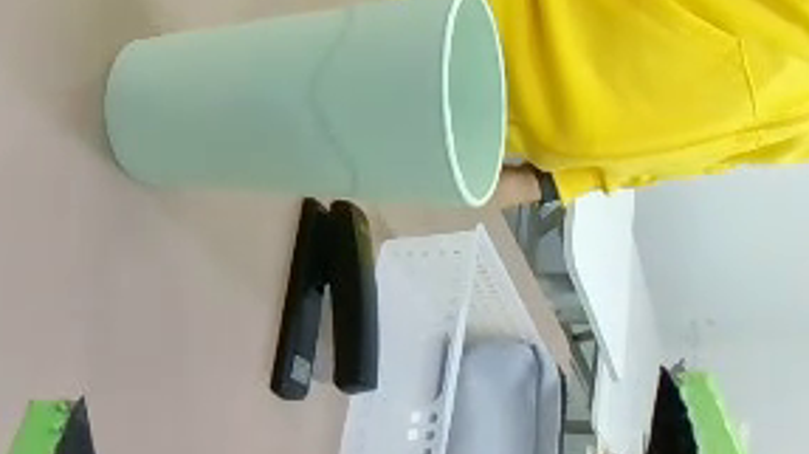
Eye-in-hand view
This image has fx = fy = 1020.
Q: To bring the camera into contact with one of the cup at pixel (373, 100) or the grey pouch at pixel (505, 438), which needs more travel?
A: The grey pouch.
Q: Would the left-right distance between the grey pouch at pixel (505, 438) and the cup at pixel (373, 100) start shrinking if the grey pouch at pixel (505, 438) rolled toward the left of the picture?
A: Yes.
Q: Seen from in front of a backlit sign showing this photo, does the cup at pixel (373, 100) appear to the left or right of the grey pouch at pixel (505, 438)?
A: Left.
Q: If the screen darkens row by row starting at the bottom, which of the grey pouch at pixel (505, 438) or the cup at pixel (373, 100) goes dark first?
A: The grey pouch.
